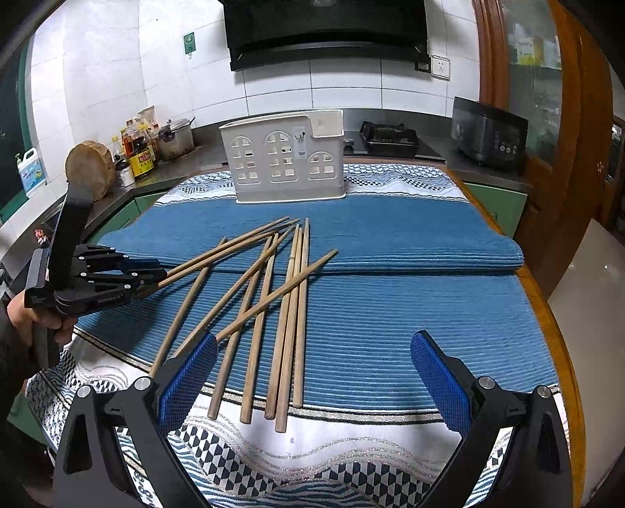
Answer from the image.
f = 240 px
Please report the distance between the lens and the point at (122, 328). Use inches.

8.6 inches

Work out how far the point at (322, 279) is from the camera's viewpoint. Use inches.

10.1 inches

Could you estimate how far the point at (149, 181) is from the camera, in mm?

772 millimeters

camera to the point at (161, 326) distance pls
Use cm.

22.1 centimeters

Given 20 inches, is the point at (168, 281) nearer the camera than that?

yes

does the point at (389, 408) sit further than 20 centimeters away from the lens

no

